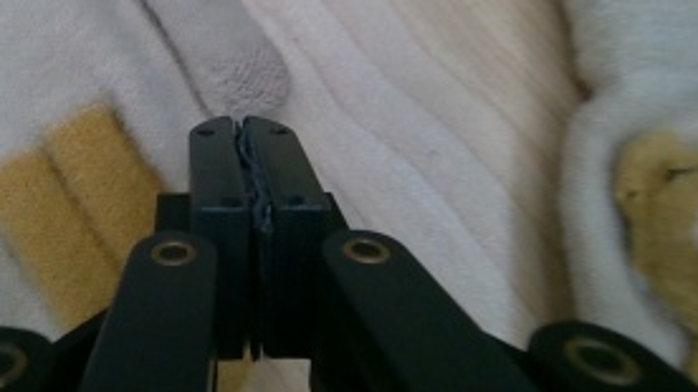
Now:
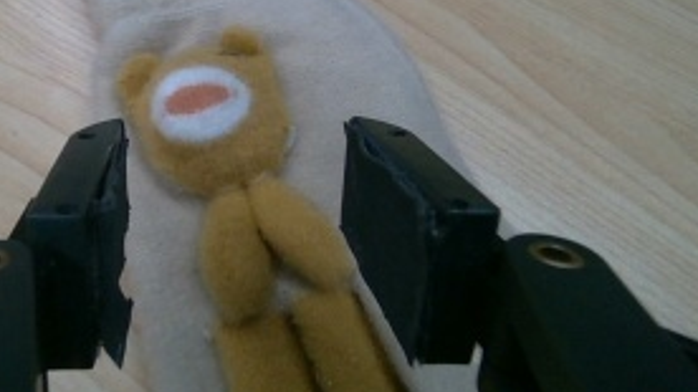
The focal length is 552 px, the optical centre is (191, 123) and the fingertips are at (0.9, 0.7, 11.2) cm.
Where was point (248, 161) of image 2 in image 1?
out of view
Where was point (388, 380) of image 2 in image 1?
out of view
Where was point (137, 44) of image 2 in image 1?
[655, 112]
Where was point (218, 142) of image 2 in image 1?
out of view
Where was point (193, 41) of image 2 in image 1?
out of view
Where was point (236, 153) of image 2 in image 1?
out of view
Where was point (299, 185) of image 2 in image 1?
out of view
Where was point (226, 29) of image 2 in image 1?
out of view
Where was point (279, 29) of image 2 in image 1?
out of view
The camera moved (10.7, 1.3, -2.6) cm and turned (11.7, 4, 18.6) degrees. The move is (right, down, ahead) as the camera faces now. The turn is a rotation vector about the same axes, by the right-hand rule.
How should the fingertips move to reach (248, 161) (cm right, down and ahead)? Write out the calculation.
In image 1: out of view, so can't triangulate
Estimated depth ~ 13.8 cm
Right of the camera = (x - centre x) * depth / focal length = (248 - 191) * 13.8 / 552 = 1.4 cm
Down from the camera = (y - centre y) * depth / focal length = (161 - 123) * 13.8 / 552 = 0.9 cm
From the fingertips = (right, down, depth) - fingertips = (1.4, 0.9, 13.8) - (0.9, 0.7, 11.2) = (0.5, 0.2, 2.6) cm
Would the fingertips close on that exact spot? no
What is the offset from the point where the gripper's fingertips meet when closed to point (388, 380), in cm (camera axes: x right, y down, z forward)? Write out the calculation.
In image 1: out of view, so can't triangulate
Estimated depth ~ 12.3 cm
Right of the camera = (x - centre x) * depth / focal length = (388 - 191) * 12.3 / 552 = 4.4 cm
Down from the camera = (y - centre y) * depth / focal length = (380 - 123) * 12.3 / 552 = 5.7 cm
From the fingertips = (right, down, depth) - fingertips = (4.4, 5.7, 12.3) - (0.9, 0.7, 11.2) = (3.5, 5.0, 1.1) cm
Would the fingertips close on that exact spot? no
